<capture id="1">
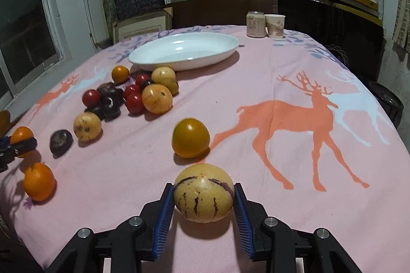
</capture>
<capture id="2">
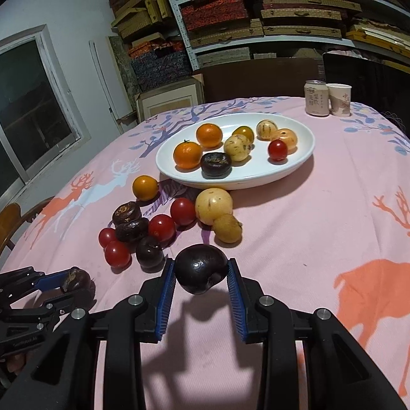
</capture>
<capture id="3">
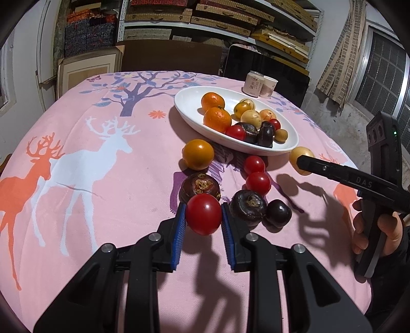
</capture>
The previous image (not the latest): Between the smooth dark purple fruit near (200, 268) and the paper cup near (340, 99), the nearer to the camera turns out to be the smooth dark purple fruit.
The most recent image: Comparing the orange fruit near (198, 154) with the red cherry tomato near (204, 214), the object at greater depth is the orange fruit.
